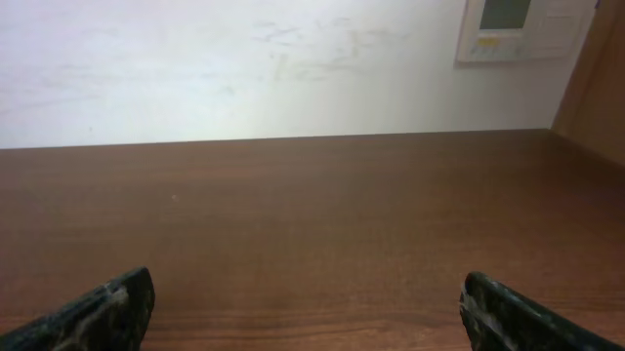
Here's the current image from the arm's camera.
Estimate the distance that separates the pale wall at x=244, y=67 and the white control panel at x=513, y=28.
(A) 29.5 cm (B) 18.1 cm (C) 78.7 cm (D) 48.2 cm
(D)
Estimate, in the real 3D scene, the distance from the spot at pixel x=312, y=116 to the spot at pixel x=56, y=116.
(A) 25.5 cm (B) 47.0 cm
(B)
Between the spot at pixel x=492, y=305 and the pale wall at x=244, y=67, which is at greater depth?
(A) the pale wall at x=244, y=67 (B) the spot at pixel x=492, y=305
(A)
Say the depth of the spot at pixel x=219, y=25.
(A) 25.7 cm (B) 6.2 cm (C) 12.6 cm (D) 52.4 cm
(D)
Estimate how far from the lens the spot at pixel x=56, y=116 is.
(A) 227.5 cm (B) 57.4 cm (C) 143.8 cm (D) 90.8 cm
(B)
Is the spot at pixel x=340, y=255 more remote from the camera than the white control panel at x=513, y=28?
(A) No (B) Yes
(A)
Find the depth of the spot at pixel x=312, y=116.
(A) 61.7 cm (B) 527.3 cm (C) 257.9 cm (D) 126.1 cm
(A)
